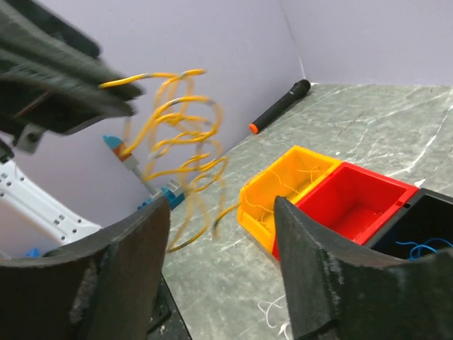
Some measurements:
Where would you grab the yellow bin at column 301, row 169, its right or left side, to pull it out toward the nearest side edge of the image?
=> Right.
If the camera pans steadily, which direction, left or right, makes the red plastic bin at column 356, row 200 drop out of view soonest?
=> Left.
